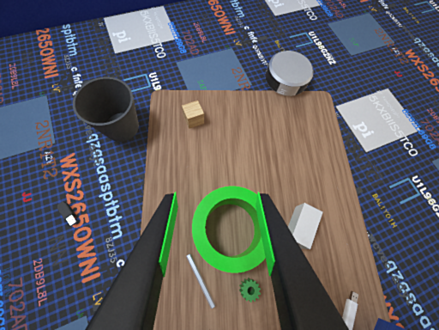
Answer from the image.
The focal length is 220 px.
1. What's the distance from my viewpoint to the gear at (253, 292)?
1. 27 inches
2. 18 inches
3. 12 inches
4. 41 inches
3
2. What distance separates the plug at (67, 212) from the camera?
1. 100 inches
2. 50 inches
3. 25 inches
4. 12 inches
4
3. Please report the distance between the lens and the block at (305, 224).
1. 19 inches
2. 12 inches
2
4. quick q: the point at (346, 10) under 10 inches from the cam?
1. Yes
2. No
2
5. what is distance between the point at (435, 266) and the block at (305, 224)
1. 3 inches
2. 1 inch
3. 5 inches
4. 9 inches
4
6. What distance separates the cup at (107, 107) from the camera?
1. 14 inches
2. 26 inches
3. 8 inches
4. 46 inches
1
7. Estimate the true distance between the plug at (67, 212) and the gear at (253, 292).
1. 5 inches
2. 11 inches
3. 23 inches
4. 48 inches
2
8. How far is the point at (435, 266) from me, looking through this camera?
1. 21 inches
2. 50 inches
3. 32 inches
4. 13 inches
4
